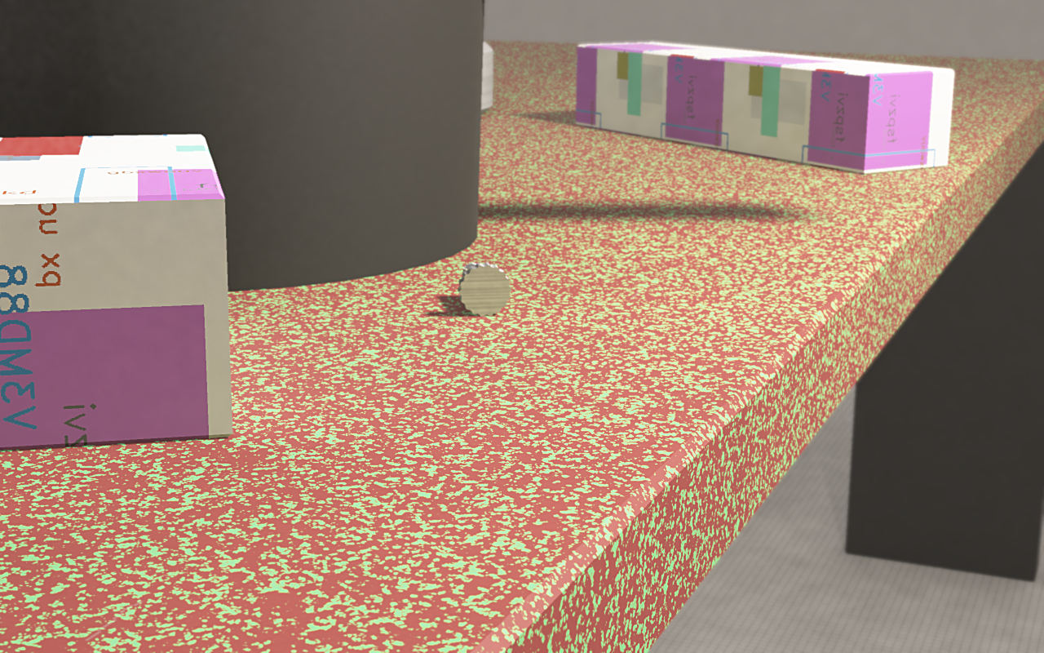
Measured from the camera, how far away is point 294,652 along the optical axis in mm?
191

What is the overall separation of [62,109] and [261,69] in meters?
0.047

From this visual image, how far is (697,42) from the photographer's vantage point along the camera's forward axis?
4064mm

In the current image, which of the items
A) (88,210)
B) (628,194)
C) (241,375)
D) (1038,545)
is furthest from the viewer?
(1038,545)

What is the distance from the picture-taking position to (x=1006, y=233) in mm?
2357

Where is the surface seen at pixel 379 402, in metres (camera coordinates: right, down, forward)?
(-0.026, 0.014, 0.294)

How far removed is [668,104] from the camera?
2.240 feet

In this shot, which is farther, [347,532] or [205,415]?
[205,415]

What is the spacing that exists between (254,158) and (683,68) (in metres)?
0.328

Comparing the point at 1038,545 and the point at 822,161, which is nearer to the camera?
the point at 822,161

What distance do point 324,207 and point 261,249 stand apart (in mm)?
19

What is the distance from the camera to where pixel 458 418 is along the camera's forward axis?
285mm

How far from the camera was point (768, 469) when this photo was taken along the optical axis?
0.327 m

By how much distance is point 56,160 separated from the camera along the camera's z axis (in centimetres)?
30.0

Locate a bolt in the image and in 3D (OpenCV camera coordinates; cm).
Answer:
[484, 288], at (-0.9, -0.9, 36.1)

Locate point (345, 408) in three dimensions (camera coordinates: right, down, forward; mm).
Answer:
(-32, 15, 290)

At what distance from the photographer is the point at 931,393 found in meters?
2.451

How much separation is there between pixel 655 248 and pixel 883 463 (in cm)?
214.0
